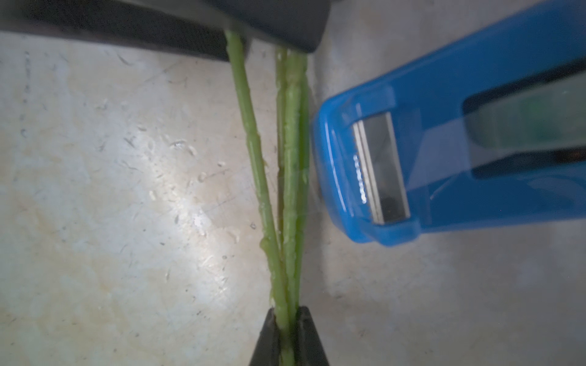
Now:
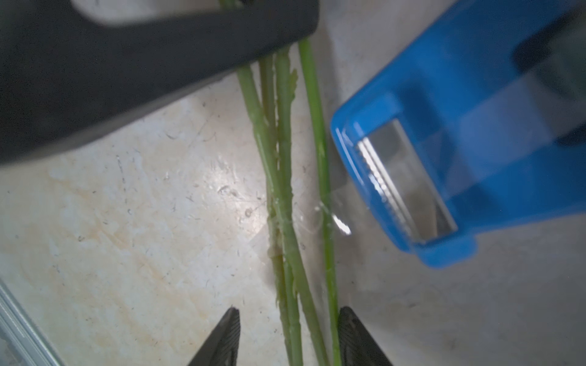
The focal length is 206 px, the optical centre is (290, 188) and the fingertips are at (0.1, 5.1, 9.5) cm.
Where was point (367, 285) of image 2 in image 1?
[305, 273]
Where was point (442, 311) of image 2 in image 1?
[360, 304]
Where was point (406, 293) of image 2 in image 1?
[336, 285]
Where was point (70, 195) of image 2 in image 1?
out of view
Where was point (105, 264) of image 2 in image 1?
out of view
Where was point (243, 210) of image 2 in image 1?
[196, 173]
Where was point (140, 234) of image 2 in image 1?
[33, 167]
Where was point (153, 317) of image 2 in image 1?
[20, 283]
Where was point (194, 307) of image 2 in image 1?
[94, 276]
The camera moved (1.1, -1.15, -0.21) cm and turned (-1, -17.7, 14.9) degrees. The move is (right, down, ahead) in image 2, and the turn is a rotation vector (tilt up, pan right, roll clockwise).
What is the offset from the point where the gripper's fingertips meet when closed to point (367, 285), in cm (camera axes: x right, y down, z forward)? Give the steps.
Match in image 1: (305, 273)
Lens distortion: small
With the camera's turn undone = (305, 273) rotated by (1, 17.7, -14.9) degrees = (395, 260)
Disparity in x = 395 - 367 = 28 px
Pixels from centre = 395 - 290 = 105 px
Depth = (focal length · move right - pixels from centre · move ahead) / disparity = (206 · 1.1 - 105 · (-0.21)) / 28 = (226.6 - (-22.05)) / 28 = 248.65 / 28 = 8.9 cm
Right of the camera ≈ 3.3 cm
Down from the camera ≈ 3.9 cm
Offset = (right, down, depth) - fingertips = (3.3, 3.9, 8.9) - (0.1, 5.1, 9.5) = (3.2, -1.2, -0.6) cm
Between the fingers? maybe
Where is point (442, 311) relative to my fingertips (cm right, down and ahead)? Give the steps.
Match in image 1: (360, 304)
Lens distortion: small, but non-square pixels can throw off triangulation
Estimated depth ≈ 8.6 cm
Right of the camera ≈ 6.4 cm
Down from the camera ≈ 4.8 cm
Offset = (right, down, depth) - fingertips = (6.4, 4.8, 8.6) - (0.1, 5.1, 9.5) = (6.3, -0.3, -0.9) cm
Between the fingers? no
